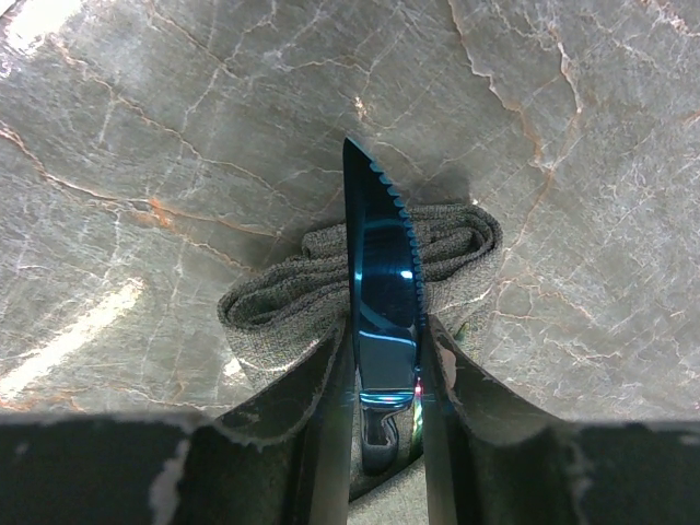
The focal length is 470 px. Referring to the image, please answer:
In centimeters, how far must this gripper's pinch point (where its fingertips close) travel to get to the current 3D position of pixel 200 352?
7.7

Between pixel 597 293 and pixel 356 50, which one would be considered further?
pixel 597 293

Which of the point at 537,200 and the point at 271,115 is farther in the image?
the point at 537,200

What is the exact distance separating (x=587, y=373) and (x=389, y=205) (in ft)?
0.620

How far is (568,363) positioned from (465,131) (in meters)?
0.156

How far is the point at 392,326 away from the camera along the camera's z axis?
0.127m

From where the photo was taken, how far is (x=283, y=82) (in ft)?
0.406

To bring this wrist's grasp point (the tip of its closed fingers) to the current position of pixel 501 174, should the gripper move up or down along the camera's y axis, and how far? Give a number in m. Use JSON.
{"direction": "up", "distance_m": 0.048}

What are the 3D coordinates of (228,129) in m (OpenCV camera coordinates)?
(-0.032, -0.035, 0.129)

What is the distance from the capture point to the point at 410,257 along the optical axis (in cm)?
12.6

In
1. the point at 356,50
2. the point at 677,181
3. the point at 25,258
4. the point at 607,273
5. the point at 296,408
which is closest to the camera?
the point at 296,408

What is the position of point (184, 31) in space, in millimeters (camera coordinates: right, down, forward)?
(-38, -53, 113)

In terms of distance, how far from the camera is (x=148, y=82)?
11.9 cm

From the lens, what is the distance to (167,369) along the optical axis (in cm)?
18.5

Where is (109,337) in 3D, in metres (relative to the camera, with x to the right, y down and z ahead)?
(-0.082, 0.026, 0.169)

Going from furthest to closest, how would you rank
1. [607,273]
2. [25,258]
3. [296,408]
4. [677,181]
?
[607,273] > [677,181] > [25,258] > [296,408]

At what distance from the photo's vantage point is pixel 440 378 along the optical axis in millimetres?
91

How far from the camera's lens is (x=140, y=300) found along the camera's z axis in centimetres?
16.1

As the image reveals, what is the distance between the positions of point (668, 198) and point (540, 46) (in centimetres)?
9.3

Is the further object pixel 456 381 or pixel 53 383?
pixel 53 383

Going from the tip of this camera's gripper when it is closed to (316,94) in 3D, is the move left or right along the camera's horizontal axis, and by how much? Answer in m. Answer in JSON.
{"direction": "left", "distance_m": 0.021}

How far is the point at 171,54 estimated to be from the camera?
0.115m

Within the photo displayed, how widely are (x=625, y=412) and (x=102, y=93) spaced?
326 millimetres

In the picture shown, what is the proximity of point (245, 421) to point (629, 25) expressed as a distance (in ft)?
0.472

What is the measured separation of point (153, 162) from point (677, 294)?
0.768 feet

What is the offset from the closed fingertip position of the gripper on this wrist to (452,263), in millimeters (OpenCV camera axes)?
(22, -19, 8)

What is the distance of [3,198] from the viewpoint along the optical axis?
0.432 feet
